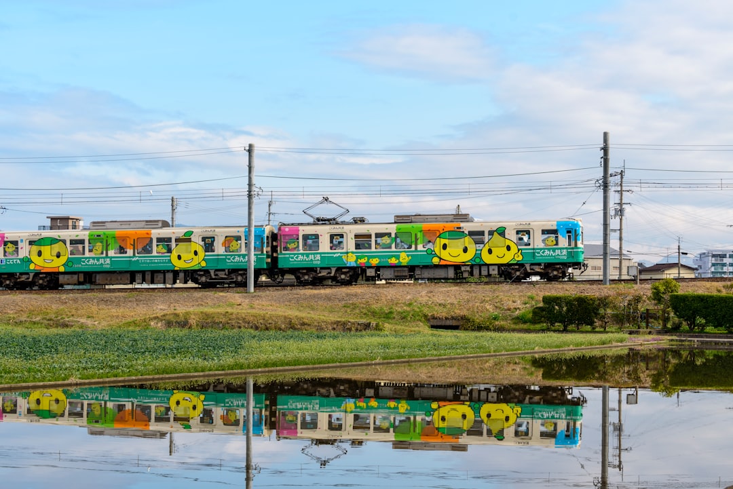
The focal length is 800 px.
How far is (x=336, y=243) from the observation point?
153ft

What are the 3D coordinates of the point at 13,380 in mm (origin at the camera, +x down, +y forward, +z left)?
(3164, 18688, 8234)

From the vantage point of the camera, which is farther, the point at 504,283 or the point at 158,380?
the point at 504,283

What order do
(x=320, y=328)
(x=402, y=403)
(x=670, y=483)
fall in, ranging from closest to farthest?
(x=670, y=483) → (x=402, y=403) → (x=320, y=328)

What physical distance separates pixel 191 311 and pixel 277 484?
25.7 m

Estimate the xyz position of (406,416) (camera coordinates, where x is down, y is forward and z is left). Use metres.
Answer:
(3.24, 15.13, -0.76)

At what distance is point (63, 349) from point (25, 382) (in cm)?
609

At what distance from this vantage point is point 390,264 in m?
46.4

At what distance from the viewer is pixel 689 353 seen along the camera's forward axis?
92.4 feet

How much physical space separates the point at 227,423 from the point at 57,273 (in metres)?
39.3

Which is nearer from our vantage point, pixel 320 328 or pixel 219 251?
pixel 320 328

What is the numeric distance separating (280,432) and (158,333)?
731 inches

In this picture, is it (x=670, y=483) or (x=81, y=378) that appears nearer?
(x=670, y=483)

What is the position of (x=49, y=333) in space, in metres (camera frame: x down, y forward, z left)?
(3.47, 31.27, 12.35)

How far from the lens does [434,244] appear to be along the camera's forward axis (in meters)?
45.8

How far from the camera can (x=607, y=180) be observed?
4209 centimetres

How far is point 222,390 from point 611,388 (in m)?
9.09

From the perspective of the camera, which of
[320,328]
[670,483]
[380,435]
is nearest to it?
[670,483]

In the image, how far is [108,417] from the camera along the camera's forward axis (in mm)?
14844

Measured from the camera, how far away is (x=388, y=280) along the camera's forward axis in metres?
49.0

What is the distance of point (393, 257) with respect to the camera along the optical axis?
46219 mm

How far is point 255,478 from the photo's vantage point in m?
10.8

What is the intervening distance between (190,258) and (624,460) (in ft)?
127
